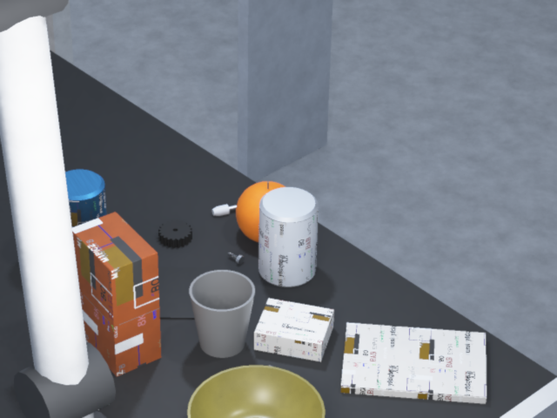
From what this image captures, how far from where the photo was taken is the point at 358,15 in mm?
4566

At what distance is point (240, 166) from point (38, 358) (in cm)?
218.8

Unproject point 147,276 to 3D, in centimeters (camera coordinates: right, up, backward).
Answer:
(-15.1, -7.8, -185.5)

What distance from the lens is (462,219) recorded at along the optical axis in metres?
3.781

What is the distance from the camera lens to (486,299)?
3544 millimetres

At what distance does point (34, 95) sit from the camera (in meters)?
1.524

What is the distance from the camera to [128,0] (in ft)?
15.135

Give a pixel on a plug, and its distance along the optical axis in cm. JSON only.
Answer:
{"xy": [223, 210], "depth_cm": 216.8}

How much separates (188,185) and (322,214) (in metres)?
1.575

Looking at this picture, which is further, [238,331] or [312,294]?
[312,294]

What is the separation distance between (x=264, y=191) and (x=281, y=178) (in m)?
1.817

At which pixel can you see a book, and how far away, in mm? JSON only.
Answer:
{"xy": [414, 363], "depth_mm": 1925}

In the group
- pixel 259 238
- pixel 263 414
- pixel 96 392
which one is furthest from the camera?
pixel 259 238

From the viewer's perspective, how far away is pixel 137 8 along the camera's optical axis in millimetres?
4577

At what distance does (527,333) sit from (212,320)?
5.506ft

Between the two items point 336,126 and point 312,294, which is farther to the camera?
point 336,126

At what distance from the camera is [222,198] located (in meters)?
2.208

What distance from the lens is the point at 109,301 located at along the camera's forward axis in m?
1.851

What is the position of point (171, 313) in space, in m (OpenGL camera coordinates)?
(-0.133, -0.131, -2.003)
